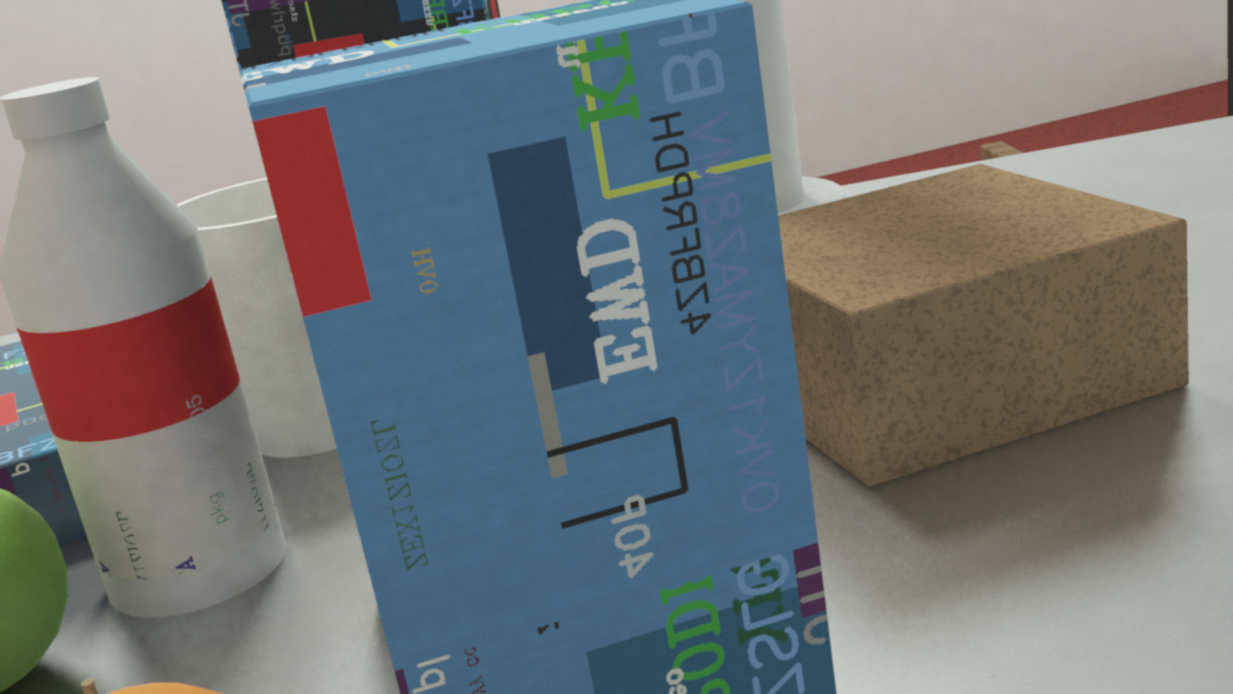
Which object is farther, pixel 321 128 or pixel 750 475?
pixel 750 475

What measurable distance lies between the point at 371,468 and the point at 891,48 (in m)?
4.117

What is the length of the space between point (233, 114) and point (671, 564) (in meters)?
3.590

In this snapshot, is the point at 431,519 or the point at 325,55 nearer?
the point at 431,519

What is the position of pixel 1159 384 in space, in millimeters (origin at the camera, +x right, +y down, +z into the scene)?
(199, 14, 487)

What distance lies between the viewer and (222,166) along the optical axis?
3.691 metres

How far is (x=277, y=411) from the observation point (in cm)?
55.5

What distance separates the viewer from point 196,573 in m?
0.449

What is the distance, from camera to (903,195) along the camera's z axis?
0.556 metres

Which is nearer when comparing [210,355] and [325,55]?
[325,55]

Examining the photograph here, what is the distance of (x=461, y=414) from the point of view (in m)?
0.277

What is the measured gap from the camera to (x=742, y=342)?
0.291m

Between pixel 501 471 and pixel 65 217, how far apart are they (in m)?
0.207

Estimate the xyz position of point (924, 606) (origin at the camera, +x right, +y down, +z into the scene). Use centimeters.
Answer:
(8.9, 7.5, 38.5)

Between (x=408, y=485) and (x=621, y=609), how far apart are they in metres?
0.059

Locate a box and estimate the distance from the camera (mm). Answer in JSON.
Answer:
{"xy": [977, 314], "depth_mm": 451}

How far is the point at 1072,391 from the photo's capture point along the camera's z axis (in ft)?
1.555

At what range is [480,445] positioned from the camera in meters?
0.280
